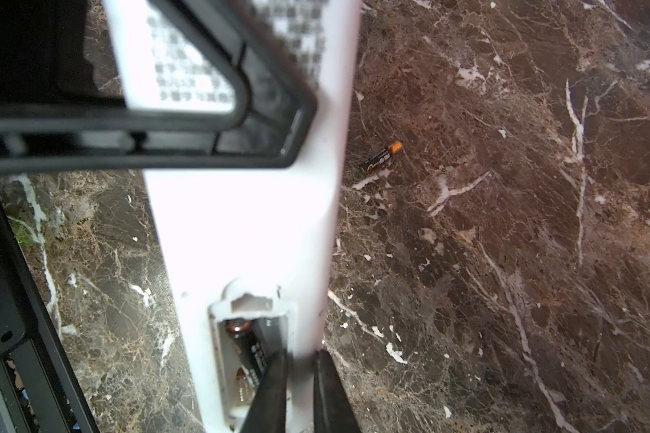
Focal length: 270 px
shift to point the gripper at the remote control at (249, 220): Left: 1 centimetre, up: 6 centimetres.
